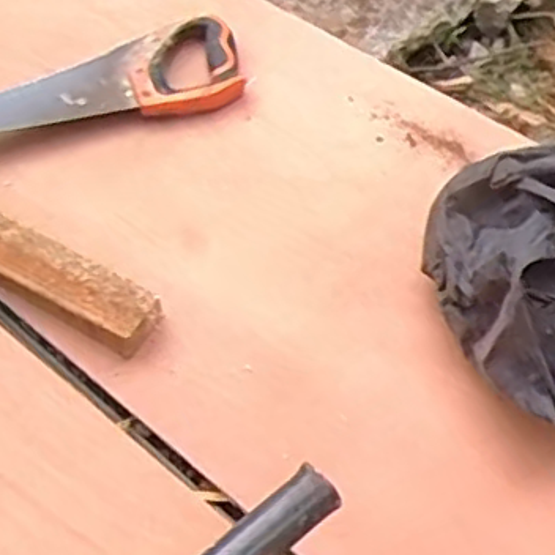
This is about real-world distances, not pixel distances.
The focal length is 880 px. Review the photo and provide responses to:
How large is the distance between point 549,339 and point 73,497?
0.41 m

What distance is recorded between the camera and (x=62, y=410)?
1.617 feet

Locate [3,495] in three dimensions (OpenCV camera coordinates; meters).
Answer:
(-0.144, 0.115, 0.465)

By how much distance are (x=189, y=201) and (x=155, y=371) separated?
0.617ft

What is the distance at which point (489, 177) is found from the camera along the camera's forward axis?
78.7 centimetres

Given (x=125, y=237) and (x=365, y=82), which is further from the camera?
(x=365, y=82)

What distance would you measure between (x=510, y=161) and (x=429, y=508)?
31.1 cm

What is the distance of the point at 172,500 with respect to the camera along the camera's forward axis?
1.501ft

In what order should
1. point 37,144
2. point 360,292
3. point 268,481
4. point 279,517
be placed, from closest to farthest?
point 279,517
point 268,481
point 360,292
point 37,144

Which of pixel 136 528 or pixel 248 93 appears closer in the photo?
pixel 136 528

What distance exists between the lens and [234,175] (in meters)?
0.92

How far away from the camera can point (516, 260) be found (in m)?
0.70

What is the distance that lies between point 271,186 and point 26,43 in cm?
36.4

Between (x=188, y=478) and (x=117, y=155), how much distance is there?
0.35 metres

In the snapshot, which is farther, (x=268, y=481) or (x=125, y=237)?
(x=125, y=237)

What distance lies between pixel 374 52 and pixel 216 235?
1.178 ft

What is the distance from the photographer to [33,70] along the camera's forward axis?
3.449 feet

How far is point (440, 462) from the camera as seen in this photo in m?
0.77

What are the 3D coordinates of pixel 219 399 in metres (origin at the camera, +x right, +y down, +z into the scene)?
(-0.052, 0.111, 0.802)

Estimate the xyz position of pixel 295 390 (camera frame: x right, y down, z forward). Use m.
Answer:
(0.017, 0.103, 0.809)

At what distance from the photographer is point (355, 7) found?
1141 millimetres

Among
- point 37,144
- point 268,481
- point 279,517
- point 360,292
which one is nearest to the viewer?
point 279,517

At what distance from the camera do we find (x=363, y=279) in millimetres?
858
